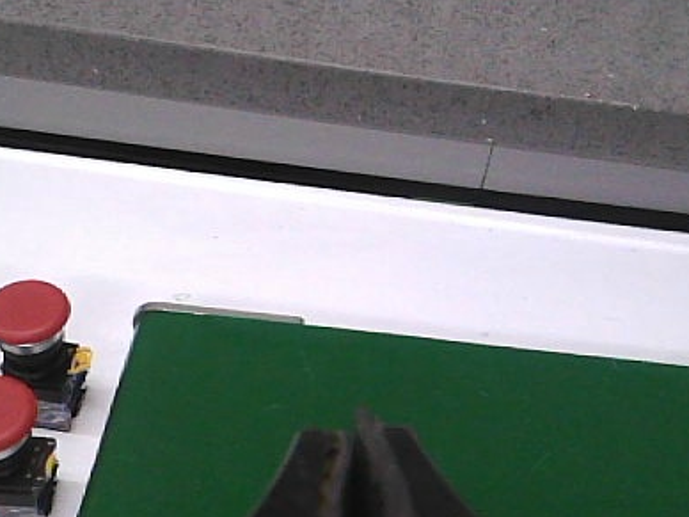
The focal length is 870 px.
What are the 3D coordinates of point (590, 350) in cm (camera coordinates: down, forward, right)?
(5.4, 51.2, 14.5)

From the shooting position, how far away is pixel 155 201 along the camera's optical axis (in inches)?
22.47

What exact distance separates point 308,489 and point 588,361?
0.338 m

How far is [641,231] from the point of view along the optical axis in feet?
1.953

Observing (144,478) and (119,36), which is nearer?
(144,478)

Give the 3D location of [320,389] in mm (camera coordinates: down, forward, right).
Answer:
(59, 388, -11)

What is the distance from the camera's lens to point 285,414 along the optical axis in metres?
0.376

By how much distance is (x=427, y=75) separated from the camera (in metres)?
0.534

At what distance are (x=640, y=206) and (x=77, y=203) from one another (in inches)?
14.81

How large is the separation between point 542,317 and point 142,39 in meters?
0.294

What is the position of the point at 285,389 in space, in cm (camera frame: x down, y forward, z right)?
(5.9, 38.6, -2.7)

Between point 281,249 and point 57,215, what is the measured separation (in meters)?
0.142

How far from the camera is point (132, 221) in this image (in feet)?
1.824

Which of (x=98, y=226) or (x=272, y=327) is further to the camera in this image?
(x=98, y=226)

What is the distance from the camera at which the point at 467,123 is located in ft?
1.814

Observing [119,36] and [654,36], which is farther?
[654,36]

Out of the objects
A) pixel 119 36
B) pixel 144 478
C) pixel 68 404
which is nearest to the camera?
pixel 144 478

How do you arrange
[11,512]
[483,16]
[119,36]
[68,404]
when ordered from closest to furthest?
[11,512] < [68,404] < [119,36] < [483,16]

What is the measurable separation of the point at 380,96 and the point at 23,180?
0.239 meters

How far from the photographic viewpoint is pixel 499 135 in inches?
21.97

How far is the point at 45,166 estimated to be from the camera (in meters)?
0.587

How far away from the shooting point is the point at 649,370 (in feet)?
1.357

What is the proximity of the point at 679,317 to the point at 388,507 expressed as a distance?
0.487m
